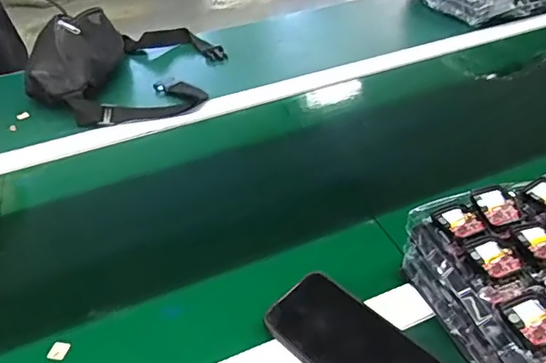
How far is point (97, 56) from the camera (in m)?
0.824
